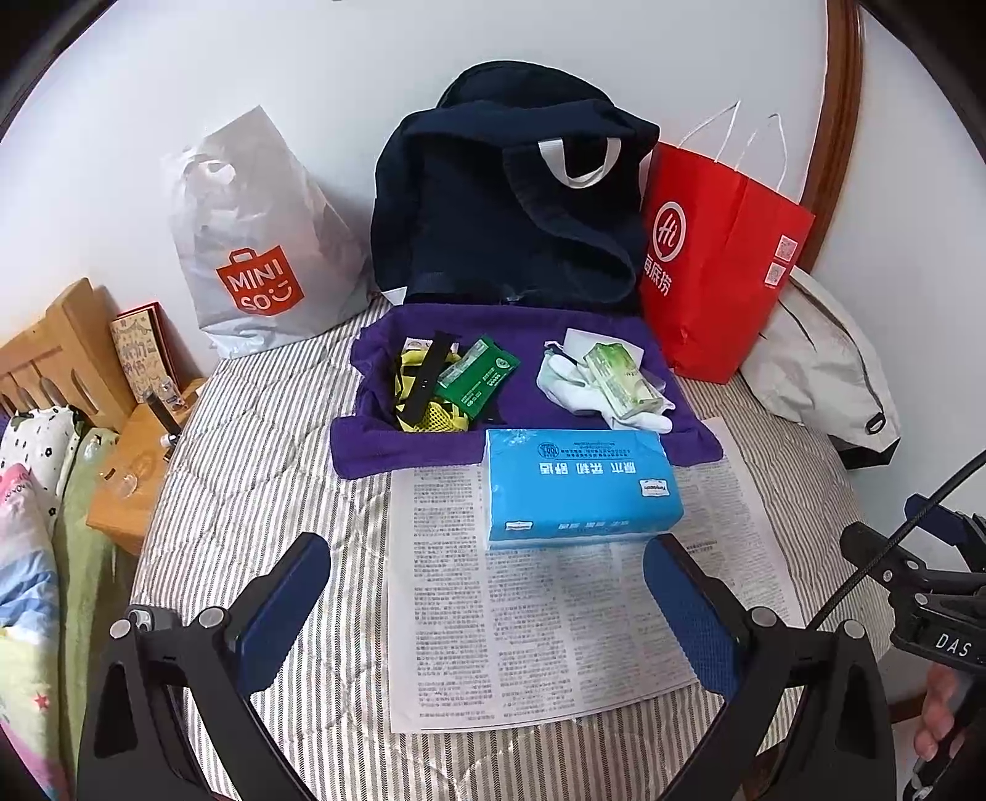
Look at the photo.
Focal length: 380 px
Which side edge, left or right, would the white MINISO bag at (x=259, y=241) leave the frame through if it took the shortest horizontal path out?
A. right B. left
B. left
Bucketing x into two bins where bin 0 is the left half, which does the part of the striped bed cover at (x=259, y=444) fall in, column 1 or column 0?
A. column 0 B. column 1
A. column 0
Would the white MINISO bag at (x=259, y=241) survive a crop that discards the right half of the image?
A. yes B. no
A. yes
